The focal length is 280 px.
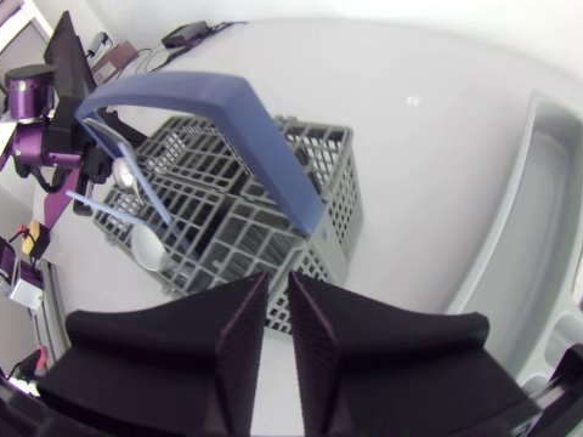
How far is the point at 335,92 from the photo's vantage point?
1.301 ft

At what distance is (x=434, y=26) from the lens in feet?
1.386

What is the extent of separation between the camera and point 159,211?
188mm

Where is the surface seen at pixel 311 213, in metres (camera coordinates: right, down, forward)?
(0.010, -0.003, 0.135)

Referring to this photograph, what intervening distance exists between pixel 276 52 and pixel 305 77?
16.7cm

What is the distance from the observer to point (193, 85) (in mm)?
89

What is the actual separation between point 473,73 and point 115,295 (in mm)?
650

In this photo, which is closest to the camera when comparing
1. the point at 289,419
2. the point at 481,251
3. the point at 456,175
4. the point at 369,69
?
the point at 481,251

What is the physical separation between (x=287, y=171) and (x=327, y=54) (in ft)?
1.559

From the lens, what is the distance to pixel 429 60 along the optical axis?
37.6 cm

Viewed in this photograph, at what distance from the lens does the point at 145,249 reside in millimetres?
176

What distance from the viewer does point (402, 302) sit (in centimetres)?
22.0

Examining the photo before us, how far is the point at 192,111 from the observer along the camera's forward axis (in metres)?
0.090

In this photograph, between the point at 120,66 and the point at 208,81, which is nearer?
the point at 208,81

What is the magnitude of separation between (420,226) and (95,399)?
271 mm

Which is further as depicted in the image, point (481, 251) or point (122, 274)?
point (122, 274)

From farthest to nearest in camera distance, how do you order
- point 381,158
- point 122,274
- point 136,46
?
point 136,46
point 122,274
point 381,158

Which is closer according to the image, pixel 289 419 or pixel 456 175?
pixel 289 419

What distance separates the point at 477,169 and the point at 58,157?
0.470 m

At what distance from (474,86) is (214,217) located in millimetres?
408

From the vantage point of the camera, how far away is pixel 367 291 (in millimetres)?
236

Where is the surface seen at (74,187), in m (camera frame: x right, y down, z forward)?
(-0.573, -0.075, 0.564)

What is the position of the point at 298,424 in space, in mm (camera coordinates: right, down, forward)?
(8, 179, 191)
